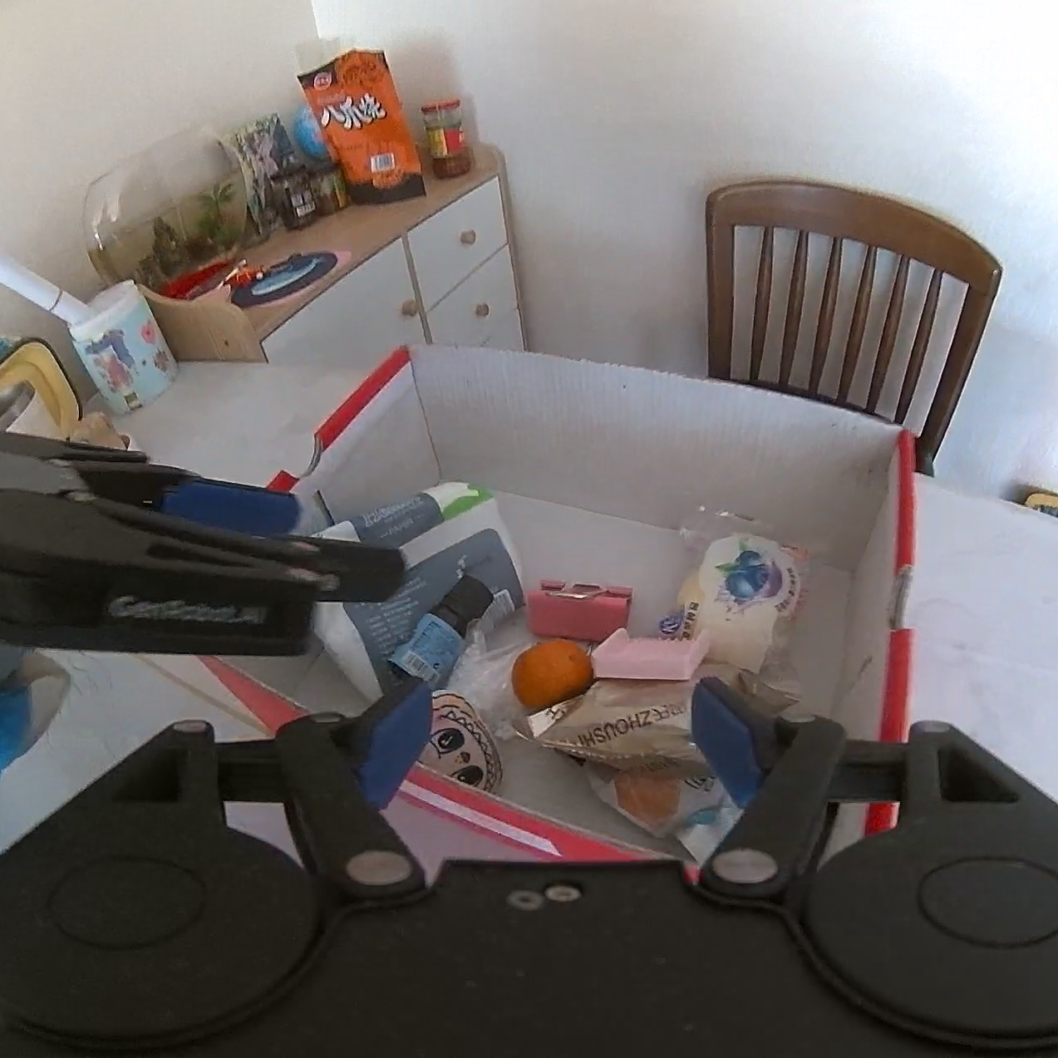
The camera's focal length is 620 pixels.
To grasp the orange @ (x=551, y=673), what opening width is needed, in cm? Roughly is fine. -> I'd put it at 4 cm.
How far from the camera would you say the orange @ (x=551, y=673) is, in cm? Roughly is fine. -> I'd say 27 cm.
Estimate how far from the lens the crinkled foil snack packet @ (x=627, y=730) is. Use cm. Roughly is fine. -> Maybe 23 cm.
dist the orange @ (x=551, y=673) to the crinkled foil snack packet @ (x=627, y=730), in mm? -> Estimated: 48 mm.
